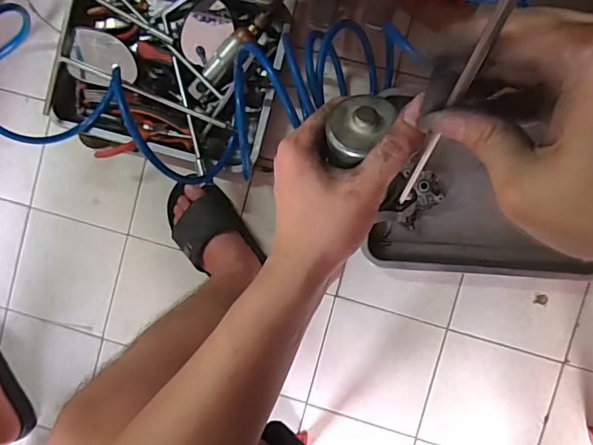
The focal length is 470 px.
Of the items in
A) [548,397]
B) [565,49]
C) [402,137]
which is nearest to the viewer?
[565,49]

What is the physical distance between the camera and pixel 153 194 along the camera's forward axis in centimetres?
90.0

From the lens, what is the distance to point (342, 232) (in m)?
0.276

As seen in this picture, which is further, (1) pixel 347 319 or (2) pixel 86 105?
(2) pixel 86 105

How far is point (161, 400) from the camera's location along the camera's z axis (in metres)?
0.283

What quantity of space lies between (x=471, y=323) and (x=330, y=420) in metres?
0.305

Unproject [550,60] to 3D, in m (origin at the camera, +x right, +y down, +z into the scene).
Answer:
(0.094, -0.059, 0.169)

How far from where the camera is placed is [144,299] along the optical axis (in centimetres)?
91.2

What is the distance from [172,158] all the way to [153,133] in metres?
0.053

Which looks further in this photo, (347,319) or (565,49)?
(347,319)

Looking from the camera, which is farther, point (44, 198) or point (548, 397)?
point (44, 198)

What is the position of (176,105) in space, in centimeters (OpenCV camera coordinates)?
(-19.7, -19.1, 79.8)

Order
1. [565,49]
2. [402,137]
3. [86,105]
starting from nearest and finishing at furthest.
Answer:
1. [565,49]
2. [402,137]
3. [86,105]

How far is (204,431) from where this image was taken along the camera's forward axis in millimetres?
268

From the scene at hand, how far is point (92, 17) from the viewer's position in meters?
0.906

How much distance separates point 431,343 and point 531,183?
66.6 cm

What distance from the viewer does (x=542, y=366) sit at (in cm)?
76.5

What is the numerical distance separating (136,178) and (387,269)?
1.602 feet

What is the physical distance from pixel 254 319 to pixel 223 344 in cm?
2.3

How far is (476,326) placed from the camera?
0.784 meters

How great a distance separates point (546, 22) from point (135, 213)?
2.703 ft

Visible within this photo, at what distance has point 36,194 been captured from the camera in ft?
3.058

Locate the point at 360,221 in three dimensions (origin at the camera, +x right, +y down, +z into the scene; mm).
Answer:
(39, 0, 277)
